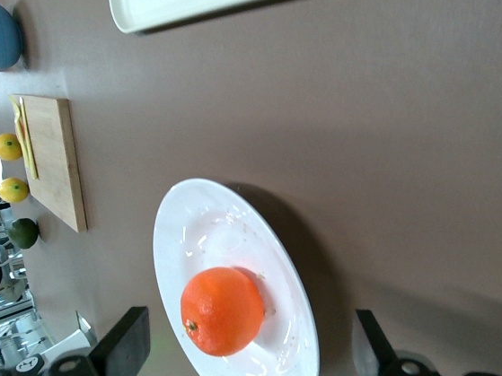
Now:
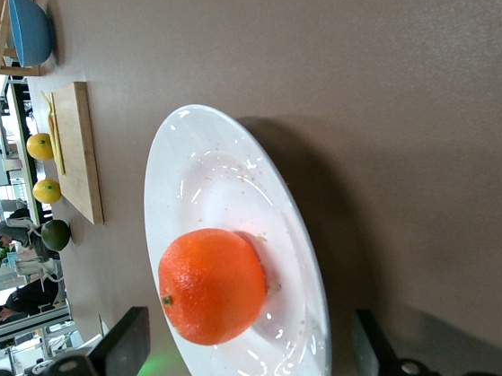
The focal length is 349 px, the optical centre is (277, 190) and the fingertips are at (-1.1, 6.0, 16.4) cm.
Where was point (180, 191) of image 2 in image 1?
[185, 231]
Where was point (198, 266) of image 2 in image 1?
[217, 302]
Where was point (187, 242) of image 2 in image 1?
[206, 283]
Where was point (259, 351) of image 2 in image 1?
[260, 357]
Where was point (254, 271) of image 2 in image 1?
[256, 301]
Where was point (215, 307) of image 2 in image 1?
[231, 331]
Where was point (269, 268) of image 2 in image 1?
[267, 298]
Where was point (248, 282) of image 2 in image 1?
[252, 310]
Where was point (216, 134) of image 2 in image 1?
[220, 199]
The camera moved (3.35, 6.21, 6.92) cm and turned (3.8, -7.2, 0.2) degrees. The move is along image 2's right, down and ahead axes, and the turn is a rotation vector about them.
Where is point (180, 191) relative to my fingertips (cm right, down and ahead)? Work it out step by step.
In image 1: (185, 231)
Lens distortion: small
Without the rotation = (185, 231) rotated by (-3.8, 7.2, -0.2) degrees = (230, 254)
Parallax in y = 254 - 191 = 63 px
Pixels from centre = 254 - 190 = 64 px
Depth = (focal length × move down - pixels from centre × move ahead) / parallax = (349 × 6.21 - 64 × 6.92) / 63 = (2167.29 - 442.88) / 63 = 1724.41 / 63 = 27.4 cm
Right of the camera = (x - centre x) × depth / focal length = (180 - 277) × 27.4 / 349 = -7.6 cm
Down from the camera = (y - centre y) × depth / focal length = (191 - 190) × 27.4 / 349 = 0.1 cm
From the fingertips = (right, down, depth) - fingertips = (-7.6, 0.1, 27.4) - (-1.1, 6.0, 16.4) = (-6.5, -5.9, 11.0) cm
Would closing now pinch that exact spot? no
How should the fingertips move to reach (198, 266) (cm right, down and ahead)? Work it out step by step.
In image 1: (217, 302)
Lens distortion: small
Without the rotation = (217, 302) rotated by (-3.8, 7.2, -0.2) degrees = (261, 327)
Parallax in x = 261 - 198 = 63 px
Pixels from centre = 261 - 277 = -16 px
Depth = (focal length × move right - pixels from centre × move ahead) / parallax = (349 × 3.35 - (-16) × 6.92) / 63 = (1169.15 - (-110.72)) / 63 = 1279.87 / 63 = 20.3 cm
Right of the camera = (x - centre x) × depth / focal length = (198 - 277) × 20.3 / 349 = -4.6 cm
Down from the camera = (y - centre y) × depth / focal length = (266 - 190) × 20.3 / 349 = 4.4 cm
From the fingertips = (right, down, depth) - fingertips = (-4.6, 4.4, 20.3) - (-1.1, 6.0, 16.4) = (-3.5, -1.6, 3.9) cm
Would closing now pinch that exact spot? no
